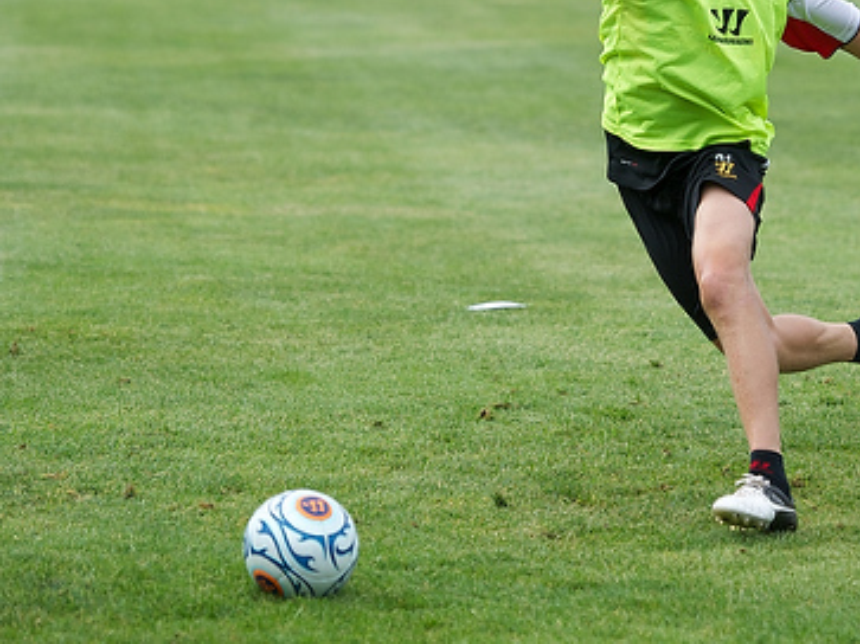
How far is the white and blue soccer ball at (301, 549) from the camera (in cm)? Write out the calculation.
Edges: (243, 543), (359, 543)
Physical size across the view ≈ 29.7 cm
Size in pixels = 359 - 243 = 116 px
Focal length ≈ 1760 px
Depth = focal length · physical size / size in pixels = 1760 · 29.7 / 116 = 450.6 cm
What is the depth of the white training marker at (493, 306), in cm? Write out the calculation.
Edges: (466, 308), (525, 304)
Physical size across the view ≈ 26.3 cm
Size in pixels = √((525 - 466)² + (308 - 304)²) = 59 px
Depth = focal length · physical size / size in pixels = 1760 · 26.3 / 59 = 784.5 cm
